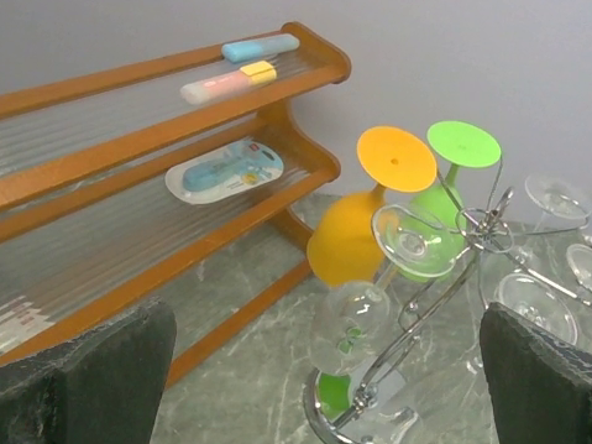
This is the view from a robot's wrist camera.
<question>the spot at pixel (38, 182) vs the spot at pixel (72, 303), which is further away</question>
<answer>spot at pixel (72, 303)</answer>
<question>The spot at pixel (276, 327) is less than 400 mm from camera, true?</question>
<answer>No</answer>
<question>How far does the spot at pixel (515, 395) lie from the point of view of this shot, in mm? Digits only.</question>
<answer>111</answer>
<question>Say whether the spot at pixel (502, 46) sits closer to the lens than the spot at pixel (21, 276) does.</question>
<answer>No</answer>
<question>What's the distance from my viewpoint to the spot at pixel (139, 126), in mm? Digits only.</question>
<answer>473</answer>
